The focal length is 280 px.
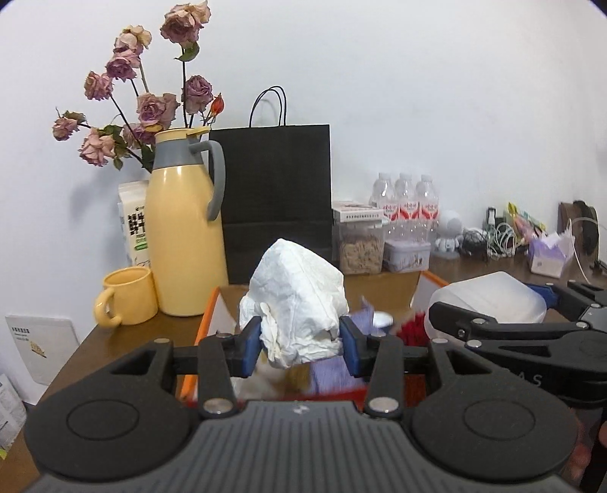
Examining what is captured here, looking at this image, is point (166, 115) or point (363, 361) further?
point (166, 115)

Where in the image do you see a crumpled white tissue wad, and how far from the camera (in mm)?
(298, 303), 134 mm

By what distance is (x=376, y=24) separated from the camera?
0.566 metres

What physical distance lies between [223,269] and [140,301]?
0.522 feet

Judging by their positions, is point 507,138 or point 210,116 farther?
point 507,138

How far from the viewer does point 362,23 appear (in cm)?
56.2

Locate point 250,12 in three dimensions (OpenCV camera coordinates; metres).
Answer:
(-0.132, -0.618, 0.520)

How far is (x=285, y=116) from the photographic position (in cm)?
62.3

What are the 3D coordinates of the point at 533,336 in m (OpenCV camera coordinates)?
(0.110, 0.039, 0.097)

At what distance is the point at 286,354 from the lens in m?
0.126

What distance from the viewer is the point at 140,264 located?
0.492 meters

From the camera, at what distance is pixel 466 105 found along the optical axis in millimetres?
662

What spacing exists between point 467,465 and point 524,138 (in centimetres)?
111.7

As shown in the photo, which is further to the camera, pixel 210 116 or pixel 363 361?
pixel 210 116

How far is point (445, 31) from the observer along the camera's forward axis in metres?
0.583

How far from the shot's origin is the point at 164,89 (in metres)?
0.556

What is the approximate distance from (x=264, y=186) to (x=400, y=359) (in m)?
0.520

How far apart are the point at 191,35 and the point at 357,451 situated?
0.492 meters
